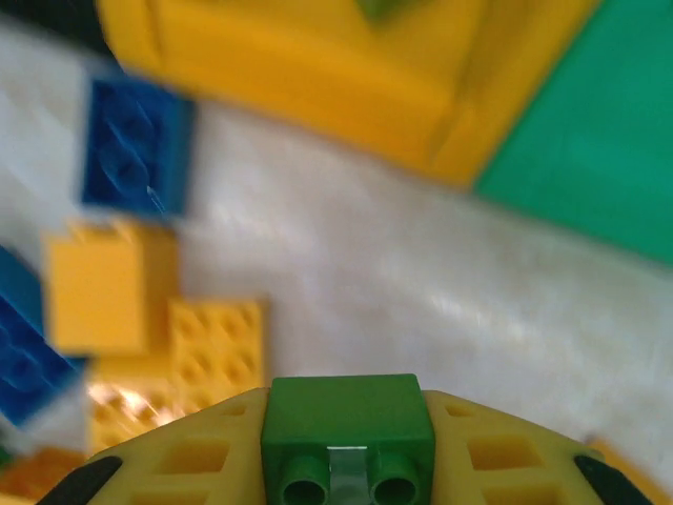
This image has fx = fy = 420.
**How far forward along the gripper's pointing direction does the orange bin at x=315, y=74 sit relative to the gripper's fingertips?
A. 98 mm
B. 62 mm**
B.

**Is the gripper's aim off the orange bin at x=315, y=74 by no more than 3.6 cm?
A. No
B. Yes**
A.

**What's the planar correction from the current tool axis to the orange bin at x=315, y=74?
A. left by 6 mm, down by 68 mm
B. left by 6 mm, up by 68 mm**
B.

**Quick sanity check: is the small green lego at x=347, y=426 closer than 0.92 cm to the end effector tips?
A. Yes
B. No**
B.

